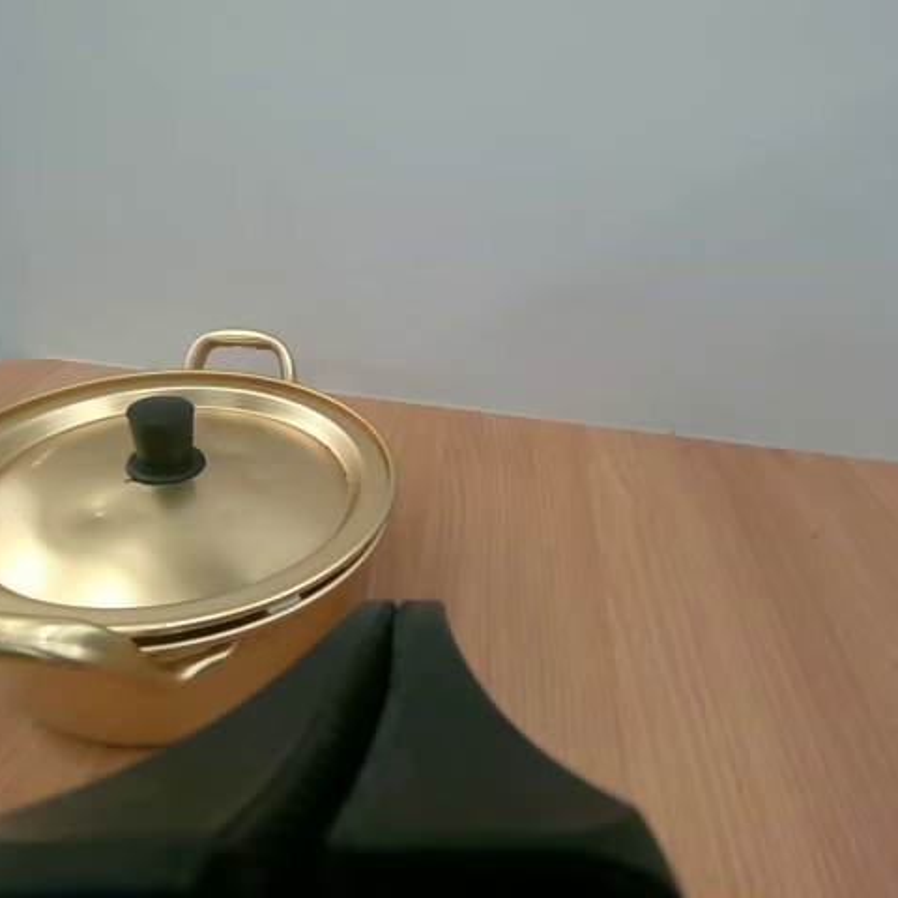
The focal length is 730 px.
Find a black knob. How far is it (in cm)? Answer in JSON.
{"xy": [163, 457], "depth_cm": 25.4}
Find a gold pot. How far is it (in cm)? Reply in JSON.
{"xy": [143, 588], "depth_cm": 21.8}
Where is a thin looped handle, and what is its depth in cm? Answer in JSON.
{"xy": [234, 337], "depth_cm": 36.2}
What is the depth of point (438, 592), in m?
0.339
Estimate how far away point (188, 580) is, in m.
0.222
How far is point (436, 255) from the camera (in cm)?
44.7
